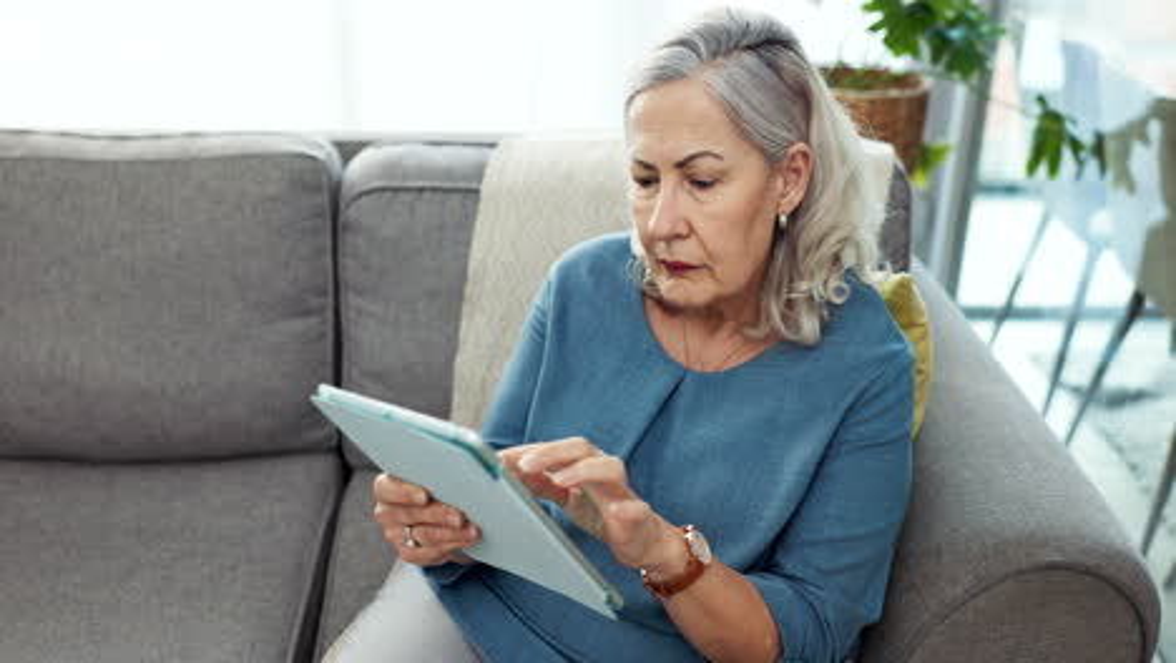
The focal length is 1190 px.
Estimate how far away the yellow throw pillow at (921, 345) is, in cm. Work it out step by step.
Edge pixels: (878, 270), (920, 429)
Physical span ≈ 18.3 cm
Apparent span = √((920 − 878)² + (429 − 270)²) = 164 px
Depth = focal length × physical span ÷ apparent span = 1190 × 18.3 ÷ 164 = 132.8 cm
